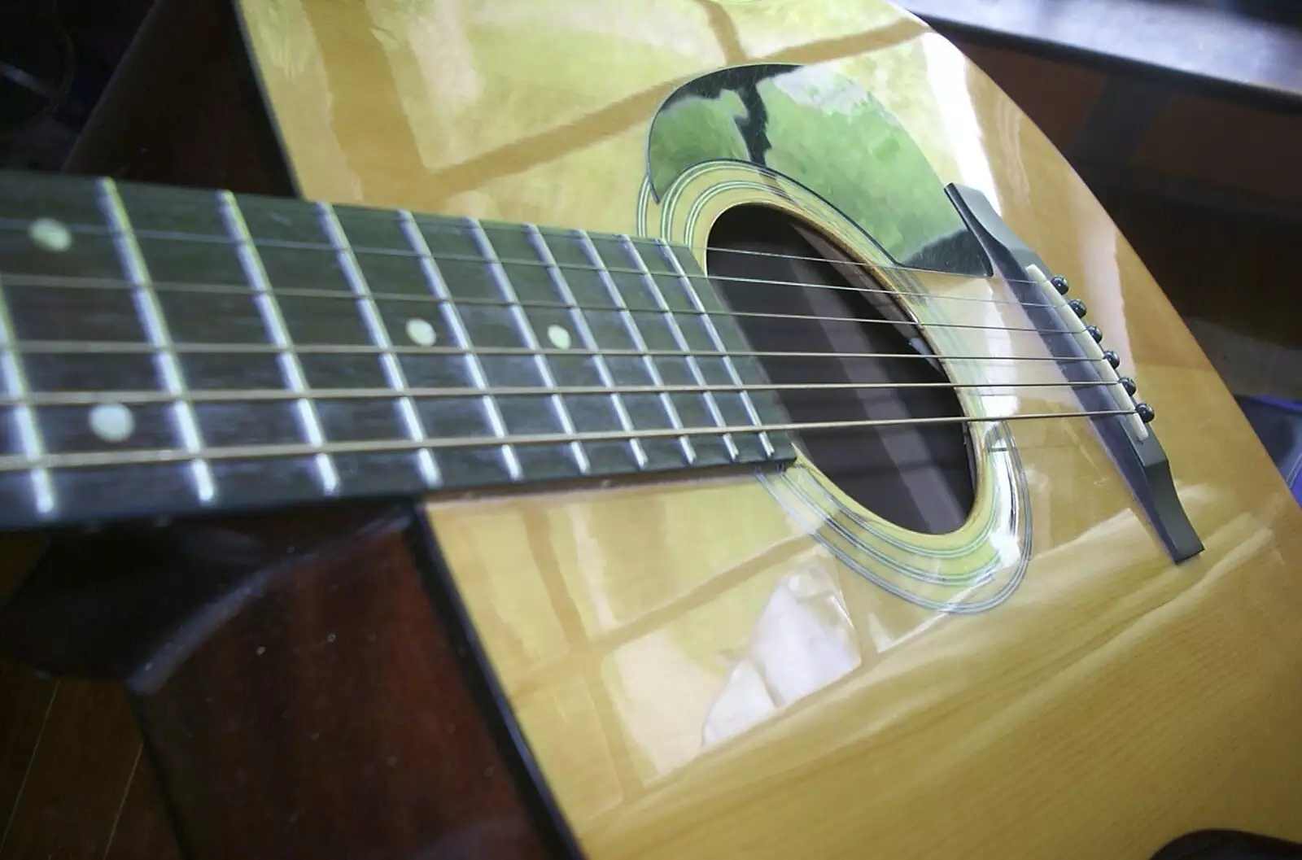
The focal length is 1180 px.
> How much distance separates the camera from the guitar soundhole at (852,356) (centimetres)? A rough figure will do.
29 cm
> From the camera, how far is the point at (955,111) (centimetres)? A rough figure will do.
35 cm
> Which is nearer to us in this shot, the point at (548,43) or the point at (748,602)?
the point at (748,602)
> Depth of the point at (336,16) from the viewer (centimetres)? A rough figure will do.
22 cm
> Next, the distance between the point at (955,111) and the guitar soundhole at (852,356). [centimetres] A rough figure will do.
11 cm
> how far between the point at (748,602) and the point at (336,16)
[centimetres] A rough figure will do.
13 cm
